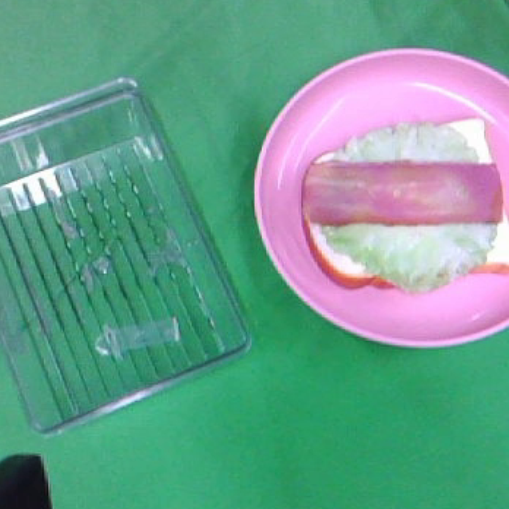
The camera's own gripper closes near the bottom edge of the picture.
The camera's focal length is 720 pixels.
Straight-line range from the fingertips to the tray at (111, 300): 374 mm.
